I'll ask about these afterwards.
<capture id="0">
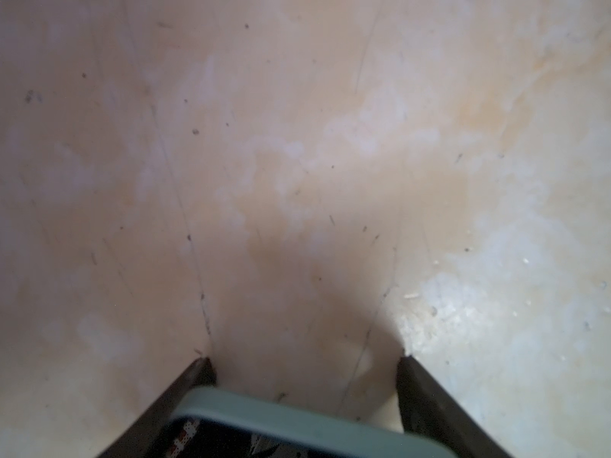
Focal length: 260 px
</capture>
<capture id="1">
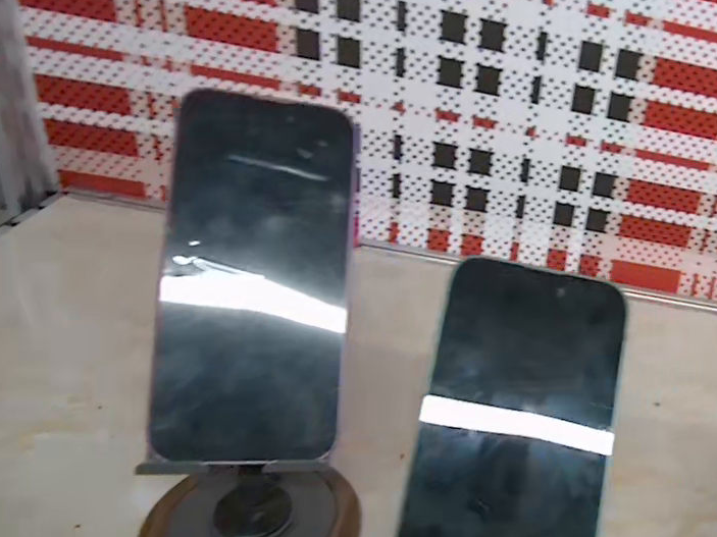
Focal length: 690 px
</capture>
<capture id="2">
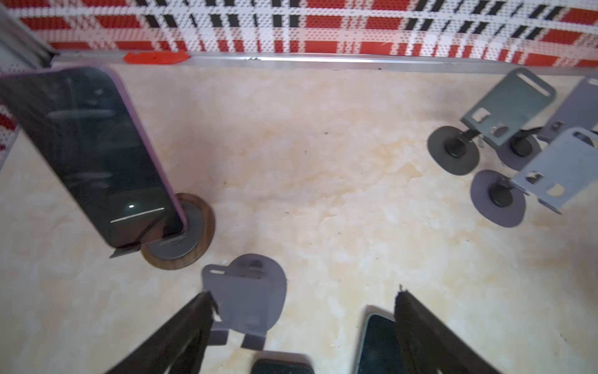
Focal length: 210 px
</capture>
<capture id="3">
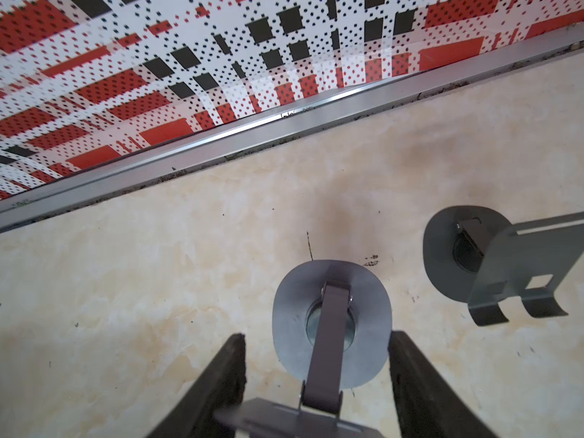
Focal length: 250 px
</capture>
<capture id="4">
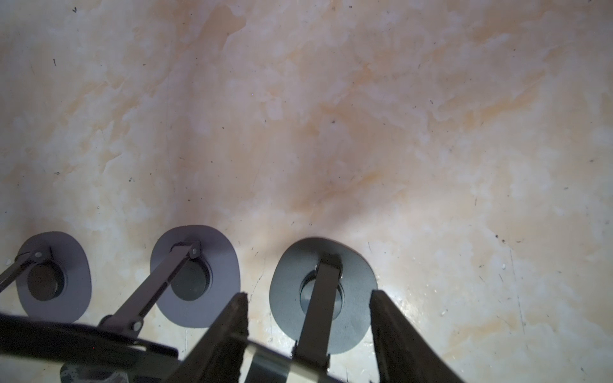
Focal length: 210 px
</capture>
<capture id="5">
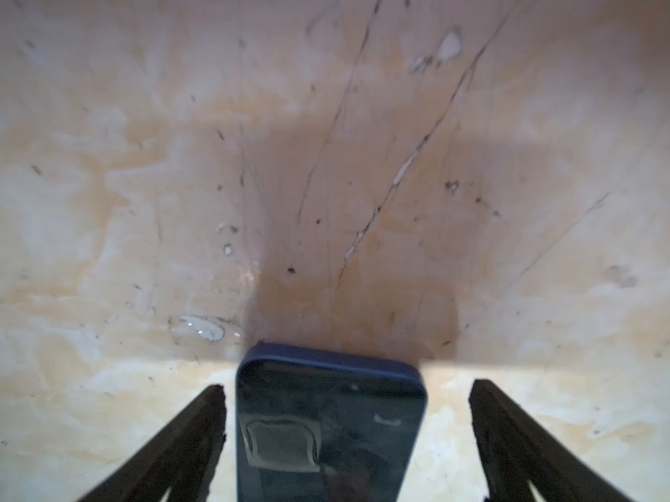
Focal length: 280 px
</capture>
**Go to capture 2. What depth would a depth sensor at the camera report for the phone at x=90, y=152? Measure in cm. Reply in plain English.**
The camera is separated from the phone at x=90, y=152 by 16.6 centimeters.

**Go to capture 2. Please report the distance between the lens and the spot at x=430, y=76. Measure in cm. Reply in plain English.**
Along the camera's viewing axis, the spot at x=430, y=76 is 40.3 centimeters out.

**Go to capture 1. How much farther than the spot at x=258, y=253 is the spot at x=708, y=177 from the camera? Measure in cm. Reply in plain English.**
The spot at x=708, y=177 is more remote from the camera than the spot at x=258, y=253 by 22.9 centimeters.

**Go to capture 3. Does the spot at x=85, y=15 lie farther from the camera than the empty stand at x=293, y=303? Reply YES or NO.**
YES

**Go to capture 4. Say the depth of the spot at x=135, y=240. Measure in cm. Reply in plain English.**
The spot at x=135, y=240 has a depth from the camera of 19.2 centimeters.

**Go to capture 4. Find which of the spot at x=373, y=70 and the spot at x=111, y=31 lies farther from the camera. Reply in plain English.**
Of the spot at x=373, y=70 and the spot at x=111, y=31, the more distant from the viewpoint is the spot at x=111, y=31.

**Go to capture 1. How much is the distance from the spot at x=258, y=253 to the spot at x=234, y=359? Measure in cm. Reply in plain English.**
The spot at x=258, y=253 and the spot at x=234, y=359 sit about 4.2 centimeters from each other.

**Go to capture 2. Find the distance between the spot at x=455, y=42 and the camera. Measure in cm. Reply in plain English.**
The estimated depth of the spot at x=455, y=42 from the camera is 43.7 centimeters.

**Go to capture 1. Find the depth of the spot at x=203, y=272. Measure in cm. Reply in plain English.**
From the lens, the spot at x=203, y=272 is about 32.5 centimeters away.

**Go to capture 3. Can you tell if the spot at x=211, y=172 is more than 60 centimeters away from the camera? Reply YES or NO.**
NO

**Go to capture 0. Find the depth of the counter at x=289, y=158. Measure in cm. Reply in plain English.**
The camera sees the counter at x=289, y=158 at a depth of 9.0 centimeters.

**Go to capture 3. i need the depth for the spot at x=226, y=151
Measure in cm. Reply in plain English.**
The camera sees the spot at x=226, y=151 at a depth of 31.1 centimeters.

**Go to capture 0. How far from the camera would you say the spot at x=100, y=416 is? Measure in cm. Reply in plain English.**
The z-distance from the camera to the spot at x=100, y=416 is 10.1 centimeters.

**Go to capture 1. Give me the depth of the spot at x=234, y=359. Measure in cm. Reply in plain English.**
Looking through the camera, the spot at x=234, y=359 is about 31.9 centimeters away.

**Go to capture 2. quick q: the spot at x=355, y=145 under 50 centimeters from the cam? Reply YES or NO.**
YES

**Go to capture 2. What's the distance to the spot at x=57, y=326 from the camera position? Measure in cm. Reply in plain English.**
In camera coordinates, the spot at x=57, y=326 has a depth of 24.0 centimeters.

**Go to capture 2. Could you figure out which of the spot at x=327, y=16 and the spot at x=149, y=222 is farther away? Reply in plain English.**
Between the spot at x=327, y=16 and the spot at x=149, y=222, the greater distance from the camera belongs to the spot at x=327, y=16.

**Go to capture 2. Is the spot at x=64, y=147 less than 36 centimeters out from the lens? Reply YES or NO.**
YES

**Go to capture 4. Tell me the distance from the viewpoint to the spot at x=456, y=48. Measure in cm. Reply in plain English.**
The spot at x=456, y=48 has a depth from the camera of 15.5 centimeters.

